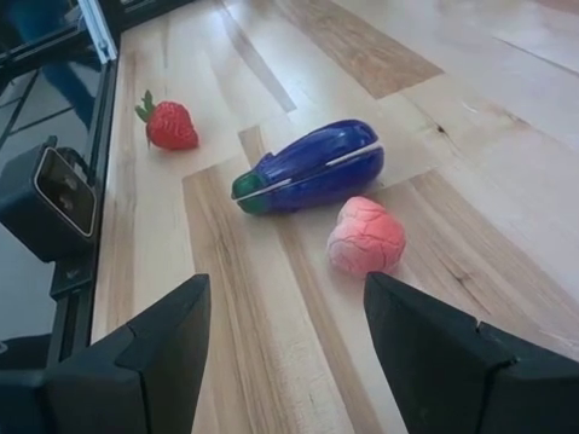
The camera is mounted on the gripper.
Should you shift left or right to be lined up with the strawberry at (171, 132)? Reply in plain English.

Left for the strawberry at (171, 132).

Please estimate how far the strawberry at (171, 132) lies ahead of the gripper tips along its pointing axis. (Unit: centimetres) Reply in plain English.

The strawberry at (171, 132): 16.8 centimeters.

